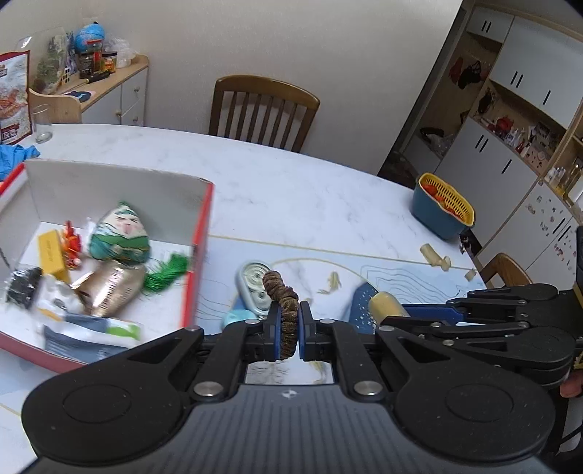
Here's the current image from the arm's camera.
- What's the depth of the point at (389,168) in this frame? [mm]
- The depth is 2617 millimeters.
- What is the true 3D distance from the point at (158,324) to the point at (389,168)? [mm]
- That's roughly 2776 millimeters.
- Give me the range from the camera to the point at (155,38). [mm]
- 792 millimeters.
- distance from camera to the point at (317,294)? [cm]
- Somewhere near 36.0 centimeters.
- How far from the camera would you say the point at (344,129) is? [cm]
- That's 124.4 centimeters.
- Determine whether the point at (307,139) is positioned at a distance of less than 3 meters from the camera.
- Yep
